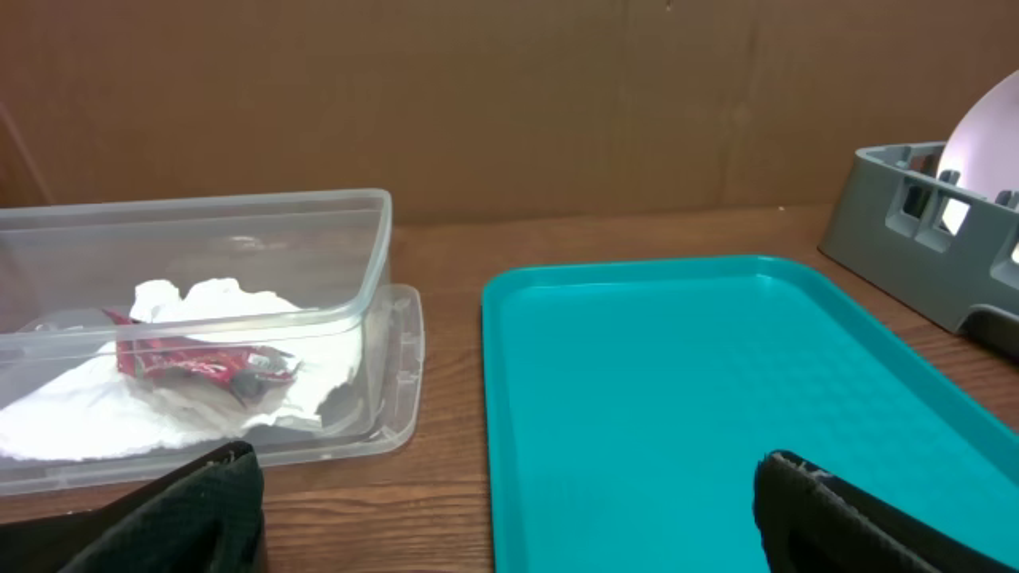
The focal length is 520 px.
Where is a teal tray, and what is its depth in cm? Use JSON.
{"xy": [674, 366], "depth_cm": 37.4}
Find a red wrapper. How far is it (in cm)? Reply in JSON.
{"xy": [245, 371], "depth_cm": 27.8}
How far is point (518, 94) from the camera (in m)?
0.55
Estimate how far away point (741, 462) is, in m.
0.30
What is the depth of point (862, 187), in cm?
47.9
